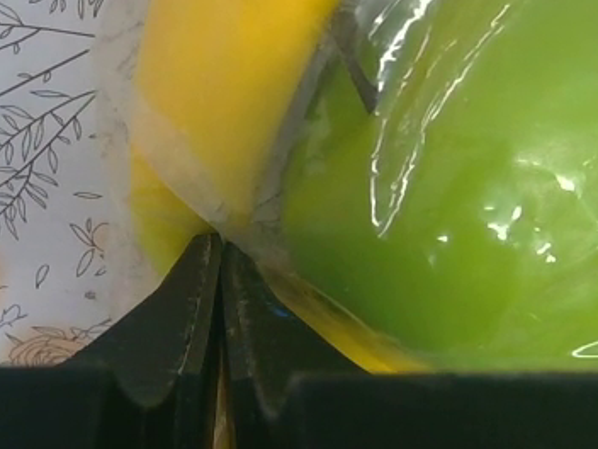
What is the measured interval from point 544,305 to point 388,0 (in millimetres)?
70

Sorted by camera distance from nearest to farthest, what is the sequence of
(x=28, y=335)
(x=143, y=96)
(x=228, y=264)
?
(x=228, y=264)
(x=143, y=96)
(x=28, y=335)

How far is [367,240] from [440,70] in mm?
37

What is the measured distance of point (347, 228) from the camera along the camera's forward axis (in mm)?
140

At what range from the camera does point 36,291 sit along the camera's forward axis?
187 mm

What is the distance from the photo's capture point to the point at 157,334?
8.9 centimetres

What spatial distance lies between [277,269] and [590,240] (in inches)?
2.44

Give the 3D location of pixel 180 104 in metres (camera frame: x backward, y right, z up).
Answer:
(-0.141, -0.026, 0.026)

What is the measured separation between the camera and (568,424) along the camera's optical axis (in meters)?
0.034

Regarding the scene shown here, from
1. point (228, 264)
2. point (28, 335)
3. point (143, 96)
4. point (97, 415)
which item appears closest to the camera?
point (97, 415)

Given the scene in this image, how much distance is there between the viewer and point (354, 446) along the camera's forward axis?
32mm

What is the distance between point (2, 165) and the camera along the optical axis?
0.544 feet

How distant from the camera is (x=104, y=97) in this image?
15.8 cm

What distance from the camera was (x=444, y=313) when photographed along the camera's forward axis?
135 millimetres

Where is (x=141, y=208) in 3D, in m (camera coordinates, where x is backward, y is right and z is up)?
(-0.152, -0.036, 0.004)

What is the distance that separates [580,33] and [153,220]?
0.316 ft

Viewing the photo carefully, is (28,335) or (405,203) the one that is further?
(28,335)

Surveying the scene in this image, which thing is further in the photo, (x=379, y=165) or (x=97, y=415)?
(x=379, y=165)

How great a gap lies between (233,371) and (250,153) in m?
0.073

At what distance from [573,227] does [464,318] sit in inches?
1.06

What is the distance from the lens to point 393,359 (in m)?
0.139

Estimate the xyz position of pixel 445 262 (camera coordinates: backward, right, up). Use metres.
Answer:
(-0.133, 0.028, -0.007)
